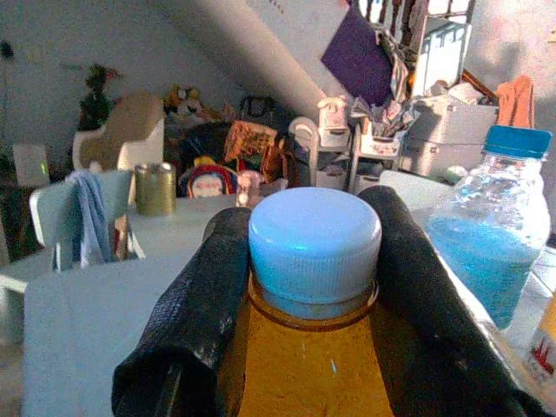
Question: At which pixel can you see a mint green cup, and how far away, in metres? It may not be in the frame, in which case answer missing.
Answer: missing

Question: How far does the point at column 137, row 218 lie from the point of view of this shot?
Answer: ~1.19 meters

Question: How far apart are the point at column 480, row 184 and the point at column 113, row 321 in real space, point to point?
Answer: ~0.32 meters

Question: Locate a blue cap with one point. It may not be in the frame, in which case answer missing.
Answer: column 518, row 142

